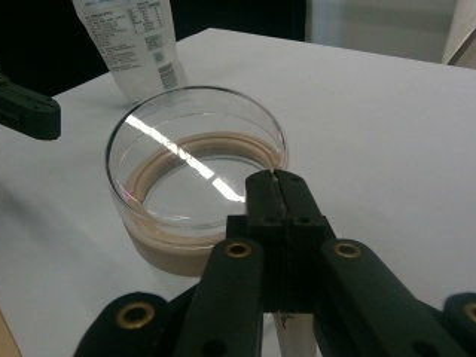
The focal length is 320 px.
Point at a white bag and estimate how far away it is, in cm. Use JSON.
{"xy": [128, 26], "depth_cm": 36.0}
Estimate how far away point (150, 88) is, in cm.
40.2
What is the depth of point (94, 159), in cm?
34.5
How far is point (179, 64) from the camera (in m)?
0.412
